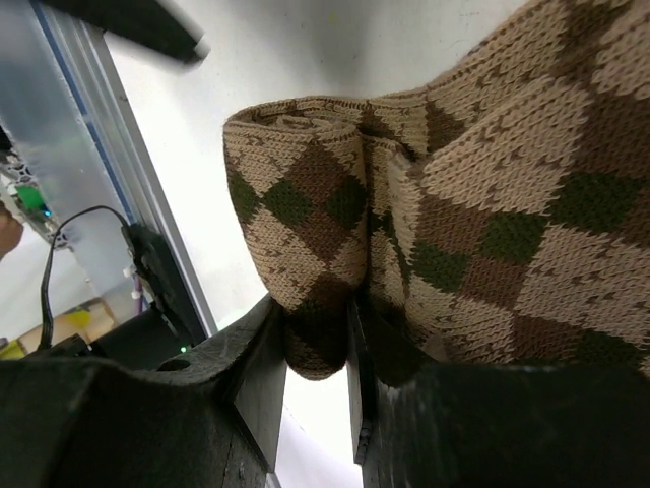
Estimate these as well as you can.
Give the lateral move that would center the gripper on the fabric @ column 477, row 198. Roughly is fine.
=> Close to 3 cm to the right.
